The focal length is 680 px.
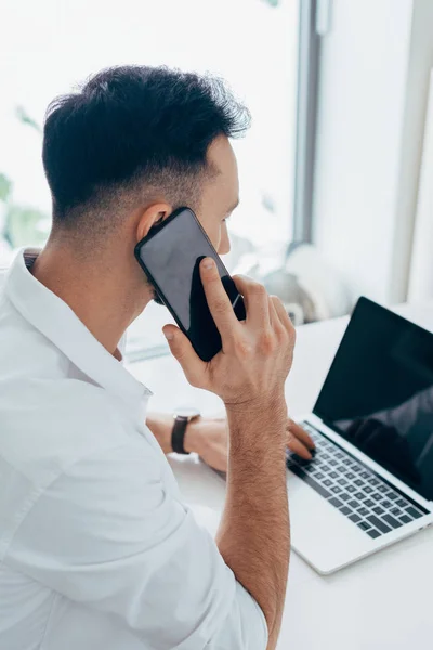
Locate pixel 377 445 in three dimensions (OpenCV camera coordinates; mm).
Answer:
(241, 181, 1025)

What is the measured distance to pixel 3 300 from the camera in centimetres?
77

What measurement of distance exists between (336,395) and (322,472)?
0.15m

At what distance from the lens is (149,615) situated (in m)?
0.64

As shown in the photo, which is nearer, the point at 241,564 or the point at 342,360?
the point at 241,564

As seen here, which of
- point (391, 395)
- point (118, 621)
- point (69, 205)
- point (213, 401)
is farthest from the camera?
point (213, 401)

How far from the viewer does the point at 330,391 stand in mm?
1124

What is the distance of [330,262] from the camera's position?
2.07 m

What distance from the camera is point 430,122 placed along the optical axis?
170 centimetres

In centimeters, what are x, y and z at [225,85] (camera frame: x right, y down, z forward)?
(1, -33, 93)

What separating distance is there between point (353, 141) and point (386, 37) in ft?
0.96

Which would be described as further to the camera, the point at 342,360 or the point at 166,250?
the point at 342,360

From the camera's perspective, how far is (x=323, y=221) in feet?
6.88

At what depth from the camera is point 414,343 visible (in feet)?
3.31

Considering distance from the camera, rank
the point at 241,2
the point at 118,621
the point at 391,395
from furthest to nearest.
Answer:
1. the point at 241,2
2. the point at 391,395
3. the point at 118,621

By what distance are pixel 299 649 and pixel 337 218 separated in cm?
148

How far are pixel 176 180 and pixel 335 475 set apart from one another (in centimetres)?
49

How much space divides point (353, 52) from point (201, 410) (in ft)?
3.71

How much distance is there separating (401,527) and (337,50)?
140 cm

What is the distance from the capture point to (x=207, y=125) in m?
0.82

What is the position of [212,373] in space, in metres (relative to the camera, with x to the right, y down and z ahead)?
(0.00, 0.06, 0.84)

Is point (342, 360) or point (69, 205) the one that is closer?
point (69, 205)

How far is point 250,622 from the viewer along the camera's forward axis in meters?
0.70
